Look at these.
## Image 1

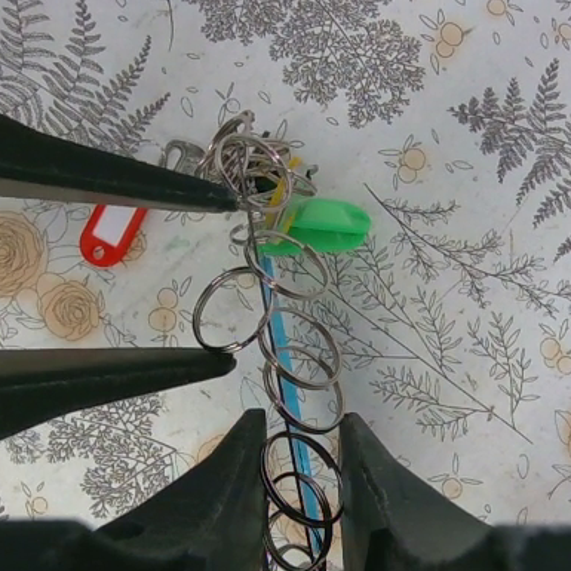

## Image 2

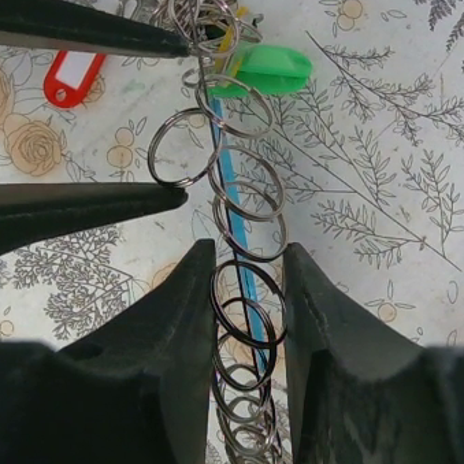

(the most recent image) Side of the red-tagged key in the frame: left.
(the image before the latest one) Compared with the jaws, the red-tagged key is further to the left in the image.
